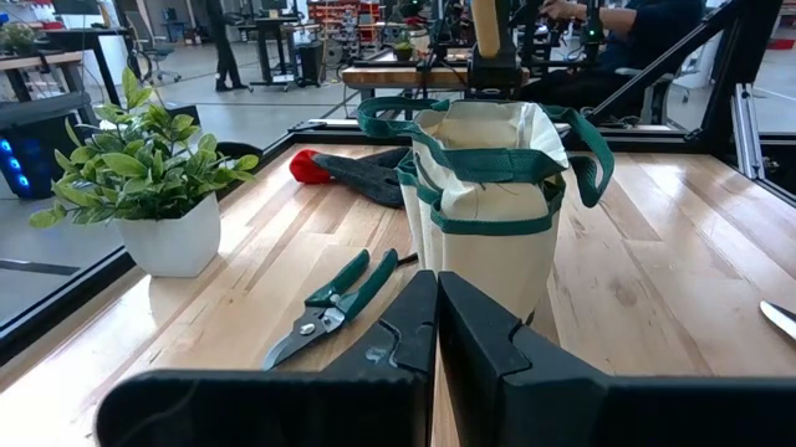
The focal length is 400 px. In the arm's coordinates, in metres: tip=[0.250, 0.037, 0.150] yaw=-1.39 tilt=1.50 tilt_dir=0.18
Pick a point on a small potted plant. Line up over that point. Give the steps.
Small potted plant: pixel (151, 186)
Where the gripper would land: below the image
Offset right in the image ≈ -0.210 m
Offset up in the image ≈ 0.209 m
Image right, in the arm's axes = (cos(yaw), sin(yaw)) = (cos(-1.39), sin(-1.39)) = (0.180, -0.984)
Image up, in the arm's axes = (-sin(yaw), cos(yaw)) = (0.984, 0.180)
Move = offset right × image right + offset up × image up = -0.210 × (0.180, -0.984) + 0.209 × (0.984, 0.180) = (0.168, 0.244) m
Goal = tip + move = (0.250, 0.037) + (0.168, 0.244) = (0.418, 0.281) m
Length of the move = √(0.168² + 0.244²) = 0.296 m
Lined up to begin with (within 0.02 m)? 0.296 ≥ 0.02, so no
